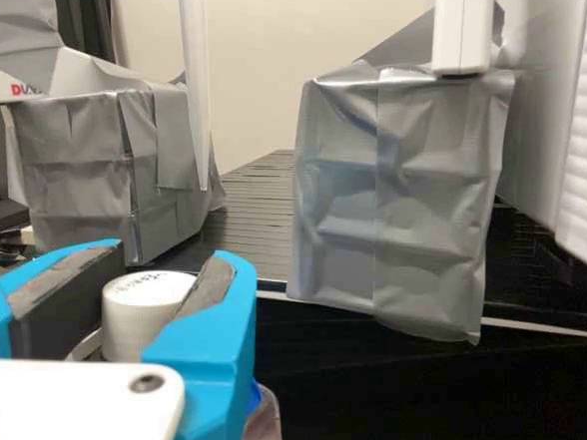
the surface at (143, 27) depth from viewpoint: 111.1 cm.
Euclidean the surface at (471, 157)–the surface at (481, 302): 6.7 cm.
the surface at (47, 67) distance to camera: 29.2 cm.
